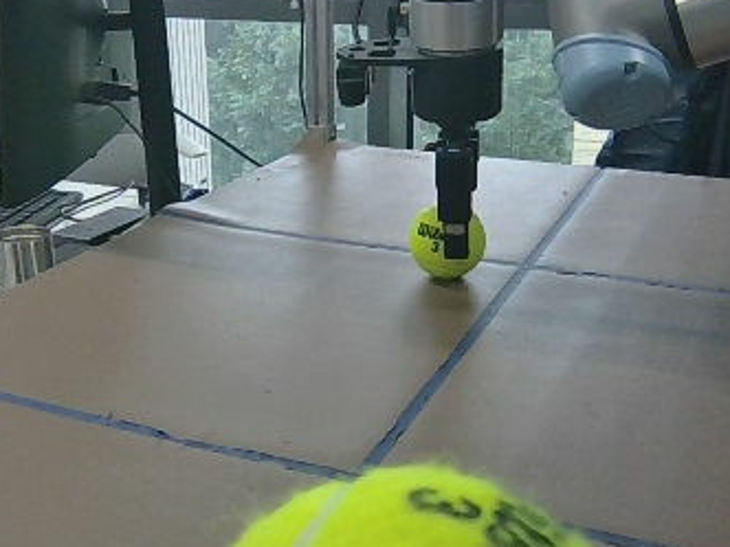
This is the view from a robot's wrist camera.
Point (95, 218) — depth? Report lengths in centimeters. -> roughly 136.0 cm
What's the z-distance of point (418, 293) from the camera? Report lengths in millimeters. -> roughly 891 mm
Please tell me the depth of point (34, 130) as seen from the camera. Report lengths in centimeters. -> roughly 103.2 cm
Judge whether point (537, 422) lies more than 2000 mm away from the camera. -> no
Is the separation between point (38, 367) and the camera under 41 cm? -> no
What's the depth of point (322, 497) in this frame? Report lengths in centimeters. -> roughly 16.1 cm
